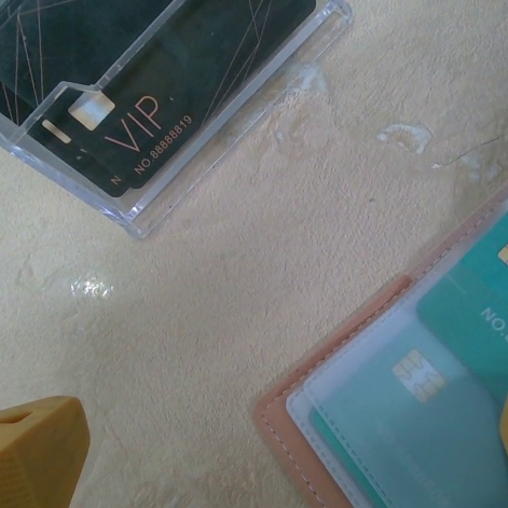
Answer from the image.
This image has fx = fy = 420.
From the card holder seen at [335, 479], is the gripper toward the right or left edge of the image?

left

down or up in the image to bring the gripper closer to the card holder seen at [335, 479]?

down

